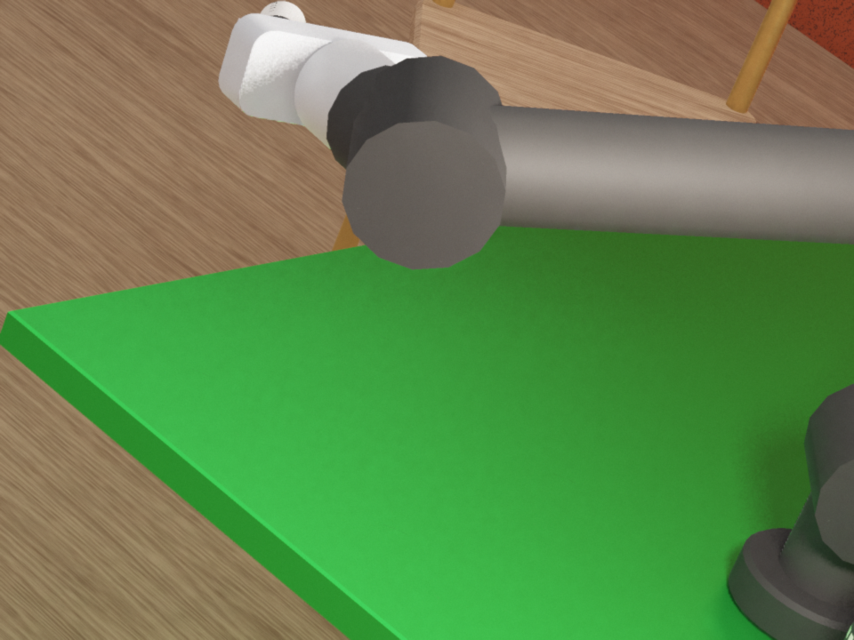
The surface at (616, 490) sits 2.3m from the camera.
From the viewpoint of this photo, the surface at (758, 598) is 2.1m away.
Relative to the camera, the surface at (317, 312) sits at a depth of 2.3m.
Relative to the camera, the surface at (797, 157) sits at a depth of 1.9m.
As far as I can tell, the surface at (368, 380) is 2.3m from the camera.
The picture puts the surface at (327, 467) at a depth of 2.1m.
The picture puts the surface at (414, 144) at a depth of 1.8m.
